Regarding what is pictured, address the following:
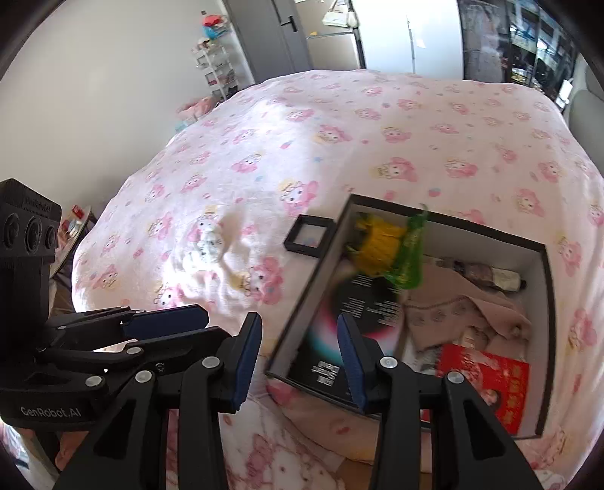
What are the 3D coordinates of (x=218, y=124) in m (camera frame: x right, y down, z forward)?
(-0.349, -0.581, 0.848)

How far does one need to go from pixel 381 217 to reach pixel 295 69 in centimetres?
264.4

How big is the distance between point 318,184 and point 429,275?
0.919 feet

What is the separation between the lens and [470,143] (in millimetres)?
434

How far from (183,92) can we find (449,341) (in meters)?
2.675

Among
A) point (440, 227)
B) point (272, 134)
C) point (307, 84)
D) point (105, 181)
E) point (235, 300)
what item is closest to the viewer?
point (440, 227)

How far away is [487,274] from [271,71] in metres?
2.956

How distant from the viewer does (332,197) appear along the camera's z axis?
1.391 feet

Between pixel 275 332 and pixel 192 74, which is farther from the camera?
pixel 192 74

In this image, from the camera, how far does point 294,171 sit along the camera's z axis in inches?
19.00

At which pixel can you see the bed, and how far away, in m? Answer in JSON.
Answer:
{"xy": [264, 150], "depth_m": 0.570}

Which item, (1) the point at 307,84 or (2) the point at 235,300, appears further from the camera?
(1) the point at 307,84

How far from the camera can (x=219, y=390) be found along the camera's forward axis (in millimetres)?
67

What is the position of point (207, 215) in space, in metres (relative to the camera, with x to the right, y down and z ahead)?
(-0.202, -0.094, 0.481)

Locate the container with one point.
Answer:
(544, 339)

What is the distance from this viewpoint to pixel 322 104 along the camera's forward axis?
2.125 ft

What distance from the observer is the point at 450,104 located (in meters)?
0.563

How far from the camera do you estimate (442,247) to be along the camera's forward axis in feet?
0.916

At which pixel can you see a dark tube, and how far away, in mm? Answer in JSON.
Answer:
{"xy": [490, 273], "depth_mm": 241}

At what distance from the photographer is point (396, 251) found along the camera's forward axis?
0.256 metres

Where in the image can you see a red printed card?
(487, 381)

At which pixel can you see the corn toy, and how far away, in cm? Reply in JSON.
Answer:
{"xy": [379, 245], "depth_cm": 25.8}
